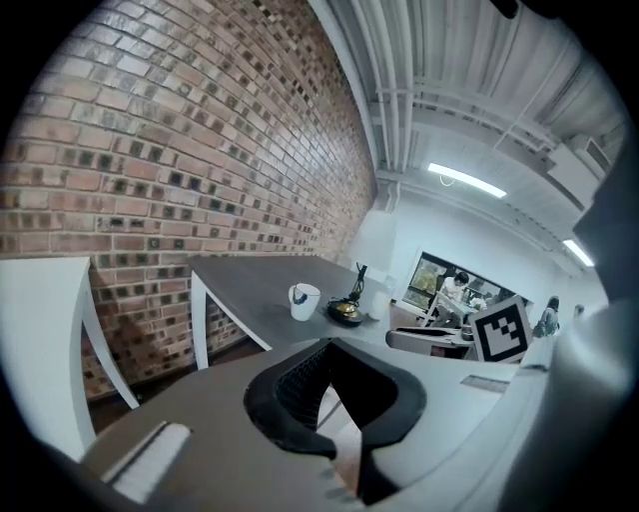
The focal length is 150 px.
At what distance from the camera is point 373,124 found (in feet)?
5.140

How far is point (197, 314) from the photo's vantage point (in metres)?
0.561

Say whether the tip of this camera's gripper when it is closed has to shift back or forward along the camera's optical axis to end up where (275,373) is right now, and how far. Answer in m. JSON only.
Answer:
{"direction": "back", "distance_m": 0.049}

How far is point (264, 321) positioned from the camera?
35.9 cm

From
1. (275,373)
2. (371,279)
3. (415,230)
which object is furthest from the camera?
(415,230)

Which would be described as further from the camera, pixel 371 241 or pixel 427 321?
pixel 427 321

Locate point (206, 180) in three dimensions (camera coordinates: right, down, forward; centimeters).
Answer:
(-46.2, -30.3, 46.7)

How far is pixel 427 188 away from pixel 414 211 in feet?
2.269

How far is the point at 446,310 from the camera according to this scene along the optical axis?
74.78 inches

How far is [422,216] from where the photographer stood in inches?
111.07

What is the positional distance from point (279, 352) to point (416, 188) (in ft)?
10.448

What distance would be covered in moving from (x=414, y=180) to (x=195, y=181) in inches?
120.16

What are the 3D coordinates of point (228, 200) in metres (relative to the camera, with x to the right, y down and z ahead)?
(-0.428, -0.255, 0.587)

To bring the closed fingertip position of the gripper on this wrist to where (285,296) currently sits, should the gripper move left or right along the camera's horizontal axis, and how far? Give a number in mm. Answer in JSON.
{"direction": "left", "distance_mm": 148}

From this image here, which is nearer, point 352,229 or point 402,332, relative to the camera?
point 402,332

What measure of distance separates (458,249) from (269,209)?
12.013 ft

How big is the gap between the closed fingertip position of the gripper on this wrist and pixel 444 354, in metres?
0.155

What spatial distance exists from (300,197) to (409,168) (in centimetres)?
259.9

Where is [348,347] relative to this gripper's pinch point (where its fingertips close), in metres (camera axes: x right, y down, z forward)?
(0.009, 0.008, -0.017)

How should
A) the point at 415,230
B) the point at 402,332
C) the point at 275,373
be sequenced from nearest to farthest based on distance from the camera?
the point at 275,373, the point at 402,332, the point at 415,230

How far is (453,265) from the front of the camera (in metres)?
2.665

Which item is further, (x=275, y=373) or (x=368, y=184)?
(x=368, y=184)

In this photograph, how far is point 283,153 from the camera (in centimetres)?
73.3

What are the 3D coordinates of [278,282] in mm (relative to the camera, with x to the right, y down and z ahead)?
(-195, 109, 627)

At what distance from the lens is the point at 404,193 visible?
292.0 cm

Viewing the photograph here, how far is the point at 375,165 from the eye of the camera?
7.738 feet

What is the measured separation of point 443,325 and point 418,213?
224.4 cm
